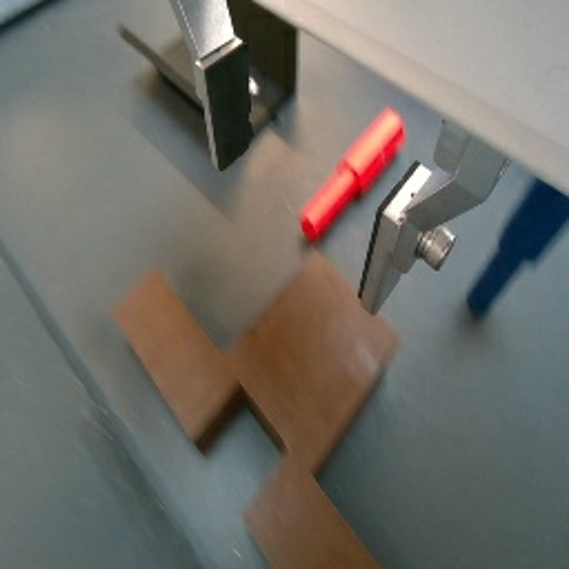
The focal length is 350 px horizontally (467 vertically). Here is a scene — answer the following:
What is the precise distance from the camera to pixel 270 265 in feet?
0.777

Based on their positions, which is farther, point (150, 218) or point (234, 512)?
point (150, 218)

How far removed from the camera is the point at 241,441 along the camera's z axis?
192 mm

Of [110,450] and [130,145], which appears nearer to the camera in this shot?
[110,450]

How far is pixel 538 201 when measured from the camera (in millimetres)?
157

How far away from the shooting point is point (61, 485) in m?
0.158

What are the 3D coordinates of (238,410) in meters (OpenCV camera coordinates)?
(-0.022, 0.053, 0.196)

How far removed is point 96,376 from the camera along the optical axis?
208 millimetres

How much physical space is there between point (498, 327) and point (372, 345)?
97mm

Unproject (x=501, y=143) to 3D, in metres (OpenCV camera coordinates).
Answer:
(0.041, -0.020, 0.064)

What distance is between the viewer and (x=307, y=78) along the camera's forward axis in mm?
314

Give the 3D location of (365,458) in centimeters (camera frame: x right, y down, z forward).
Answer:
(4.7, 7.1, 18.7)

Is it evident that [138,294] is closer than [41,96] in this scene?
Yes

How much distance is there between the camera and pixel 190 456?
0.189m

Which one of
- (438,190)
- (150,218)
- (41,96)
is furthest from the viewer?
(41,96)

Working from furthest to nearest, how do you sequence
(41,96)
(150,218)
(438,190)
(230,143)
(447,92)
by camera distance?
(41,96) → (150,218) → (230,143) → (438,190) → (447,92)

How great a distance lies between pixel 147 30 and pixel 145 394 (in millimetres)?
288

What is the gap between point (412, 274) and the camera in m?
0.232

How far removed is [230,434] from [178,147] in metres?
0.180

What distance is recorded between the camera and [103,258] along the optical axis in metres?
0.241

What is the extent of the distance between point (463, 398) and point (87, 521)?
19.9cm

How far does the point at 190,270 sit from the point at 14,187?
0.517ft
